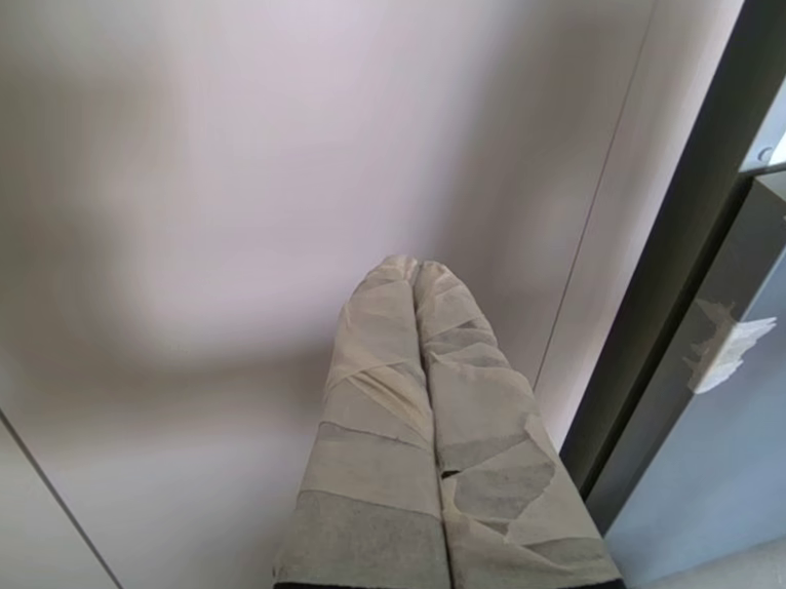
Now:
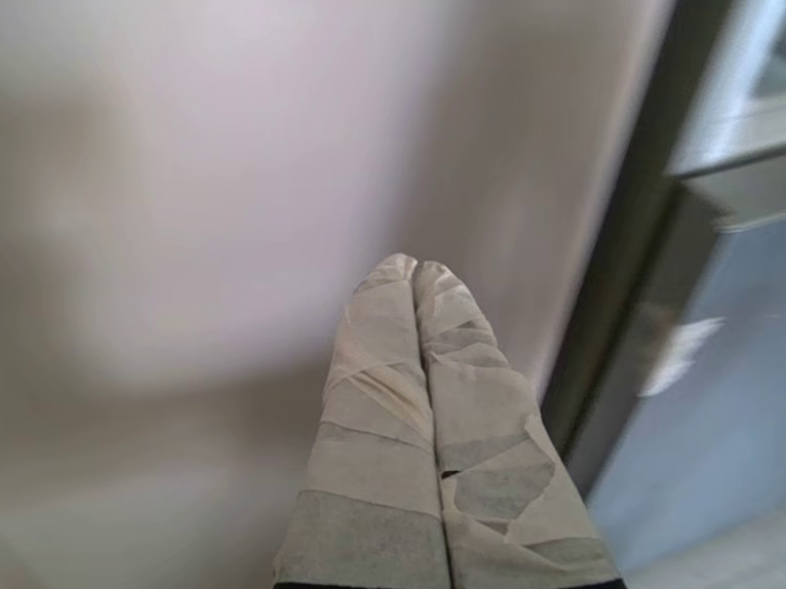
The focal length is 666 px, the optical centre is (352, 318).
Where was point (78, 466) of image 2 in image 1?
[127, 428]
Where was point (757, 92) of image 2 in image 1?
out of view
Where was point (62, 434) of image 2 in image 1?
[114, 396]
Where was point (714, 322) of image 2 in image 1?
[768, 322]
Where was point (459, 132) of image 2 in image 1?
[521, 117]
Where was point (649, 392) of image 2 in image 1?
[697, 390]
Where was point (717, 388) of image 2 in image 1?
[768, 394]
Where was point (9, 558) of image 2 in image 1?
[56, 514]
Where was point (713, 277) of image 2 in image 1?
[773, 278]
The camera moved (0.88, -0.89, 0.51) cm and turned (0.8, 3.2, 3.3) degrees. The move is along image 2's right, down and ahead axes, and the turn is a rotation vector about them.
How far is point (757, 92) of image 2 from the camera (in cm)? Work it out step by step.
Match in image 1: out of view, so can't triangulate
Depth by eye ~ 47.7 cm
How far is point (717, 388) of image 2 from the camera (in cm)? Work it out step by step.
Match in image 1: (768, 394)
Lens distortion: small
Without the rotation = (768, 394) rotated by (-0.8, -3.2, -3.3) degrees = (722, 379)
Shift in y = 379 - 388 = -9 px, too small to triangulate
Depth by eye ~ 65.9 cm
